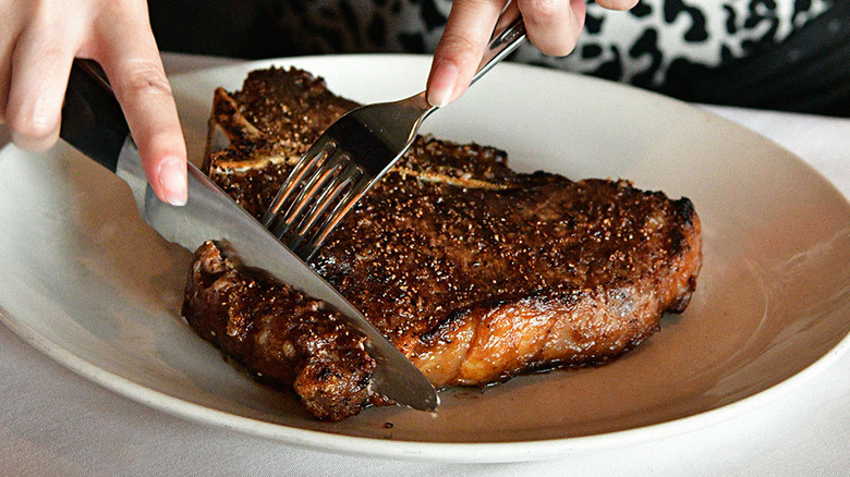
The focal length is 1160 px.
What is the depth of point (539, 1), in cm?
42.1
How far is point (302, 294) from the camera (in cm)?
37.9
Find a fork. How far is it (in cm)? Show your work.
Location: (356, 159)
Edge pixels: (274, 233), (520, 17)
Span in pixels = sqrt((520 - 274)**2 + (233 - 17)**2) = 327 px
Physical span ~ 11.4 cm
Distance = focal length * physical span / span in pixels = 1160 * 11.4 / 327 = 40.4 cm
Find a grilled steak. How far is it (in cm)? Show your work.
Location: (446, 252)
Edge pixels: (206, 169), (690, 295)
Span in pixels = sqrt((690 - 206)**2 + (295 - 169)**2) = 500 px
Physical span ~ 17.8 cm
Distance = focal length * physical span / span in pixels = 1160 * 17.8 / 500 = 41.3 cm
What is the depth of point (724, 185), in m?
0.503
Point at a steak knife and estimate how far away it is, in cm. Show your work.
Location: (220, 223)
Edge pixels: (67, 99), (436, 403)
Span in pixels = sqrt((436 - 67)**2 + (403 - 99)**2) = 478 px
Physical span ~ 15.5 cm
Distance = focal length * physical span / span in pixels = 1160 * 15.5 / 478 = 37.6 cm
